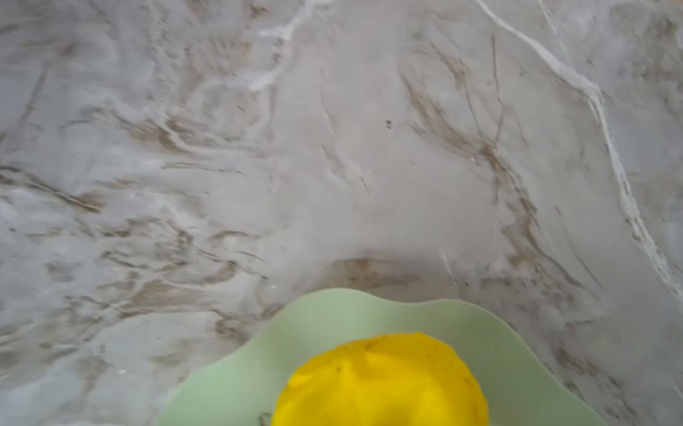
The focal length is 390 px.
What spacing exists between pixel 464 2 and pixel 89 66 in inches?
11.47

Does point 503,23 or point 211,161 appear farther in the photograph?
point 503,23

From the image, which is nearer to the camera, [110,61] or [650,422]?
[650,422]

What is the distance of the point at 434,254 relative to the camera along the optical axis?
0.248 m

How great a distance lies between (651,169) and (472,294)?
16.0cm

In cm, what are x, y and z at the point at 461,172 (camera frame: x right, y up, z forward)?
(8.5, 2.6, 26.6)

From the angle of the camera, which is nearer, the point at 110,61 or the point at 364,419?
the point at 364,419

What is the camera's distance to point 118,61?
0.312 m

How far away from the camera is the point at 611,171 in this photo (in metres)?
0.259

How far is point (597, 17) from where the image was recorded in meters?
0.305

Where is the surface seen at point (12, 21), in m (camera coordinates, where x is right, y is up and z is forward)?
(-0.247, 0.135, 0.330)

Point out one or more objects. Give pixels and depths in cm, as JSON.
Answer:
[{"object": "bumpy yellow fruit", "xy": [381, 419], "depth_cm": 7.6}]

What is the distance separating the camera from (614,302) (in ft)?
0.751

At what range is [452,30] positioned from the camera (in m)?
0.307

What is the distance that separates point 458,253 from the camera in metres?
0.247

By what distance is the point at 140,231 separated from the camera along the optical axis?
0.265 meters

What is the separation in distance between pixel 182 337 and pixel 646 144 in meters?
0.340

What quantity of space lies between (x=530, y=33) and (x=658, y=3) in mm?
117
